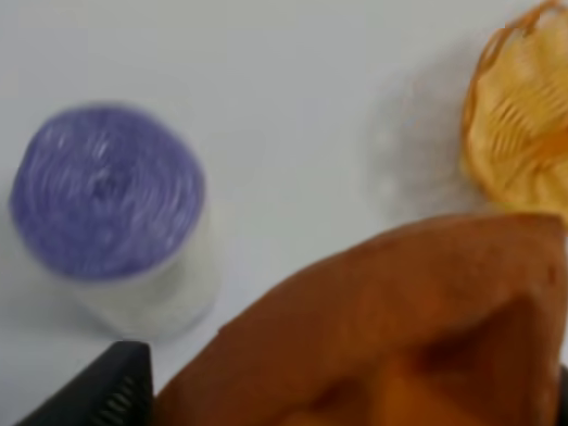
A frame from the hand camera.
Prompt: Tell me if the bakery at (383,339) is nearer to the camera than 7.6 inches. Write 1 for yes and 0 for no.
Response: 1

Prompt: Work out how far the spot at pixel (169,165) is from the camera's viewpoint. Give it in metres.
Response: 0.210 metres

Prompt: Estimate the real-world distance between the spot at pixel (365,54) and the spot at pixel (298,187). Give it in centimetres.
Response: 8.4 centimetres

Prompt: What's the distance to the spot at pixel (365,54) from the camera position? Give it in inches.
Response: 14.0 inches

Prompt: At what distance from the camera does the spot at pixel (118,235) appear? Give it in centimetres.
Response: 20.3 centimetres

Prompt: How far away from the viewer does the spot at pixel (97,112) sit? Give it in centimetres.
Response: 21.2 centimetres

